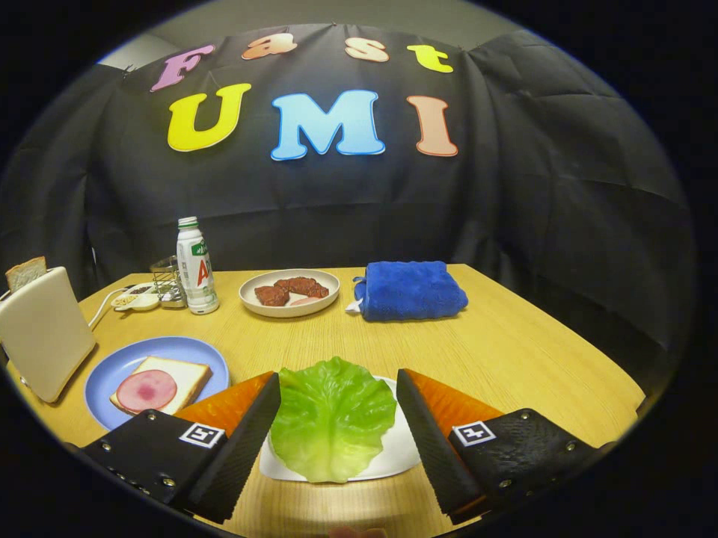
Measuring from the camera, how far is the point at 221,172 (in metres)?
0.654

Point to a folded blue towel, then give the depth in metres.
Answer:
[409, 289], 0.417 metres

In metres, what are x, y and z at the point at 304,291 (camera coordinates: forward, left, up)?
(0.497, 0.112, -0.052)

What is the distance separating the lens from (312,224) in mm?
754

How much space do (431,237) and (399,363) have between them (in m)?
0.622

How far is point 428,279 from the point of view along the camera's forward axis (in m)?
0.439

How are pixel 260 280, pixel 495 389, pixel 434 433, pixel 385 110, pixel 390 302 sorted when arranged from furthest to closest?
1. pixel 385 110
2. pixel 260 280
3. pixel 390 302
4. pixel 495 389
5. pixel 434 433

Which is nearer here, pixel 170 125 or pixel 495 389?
pixel 495 389

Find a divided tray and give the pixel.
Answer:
(132, 299)

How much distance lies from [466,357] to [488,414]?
0.838 ft

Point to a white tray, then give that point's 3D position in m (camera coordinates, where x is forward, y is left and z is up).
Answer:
(395, 455), at (0.150, -0.037, -0.183)

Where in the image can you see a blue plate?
[111,366]

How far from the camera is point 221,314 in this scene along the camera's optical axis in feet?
1.388

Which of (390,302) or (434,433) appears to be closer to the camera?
(434,433)

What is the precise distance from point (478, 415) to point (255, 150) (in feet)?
2.850

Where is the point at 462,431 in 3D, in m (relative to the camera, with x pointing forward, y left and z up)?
(0.065, -0.040, -0.067)

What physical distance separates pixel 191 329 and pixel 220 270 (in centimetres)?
43.8

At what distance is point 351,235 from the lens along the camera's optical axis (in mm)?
785

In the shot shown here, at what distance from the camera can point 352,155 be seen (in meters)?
0.714

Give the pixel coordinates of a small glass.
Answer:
(166, 279)

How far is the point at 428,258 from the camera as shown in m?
0.848

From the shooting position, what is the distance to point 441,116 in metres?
0.700

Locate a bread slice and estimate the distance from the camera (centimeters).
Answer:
(185, 373), 21.5 centimeters
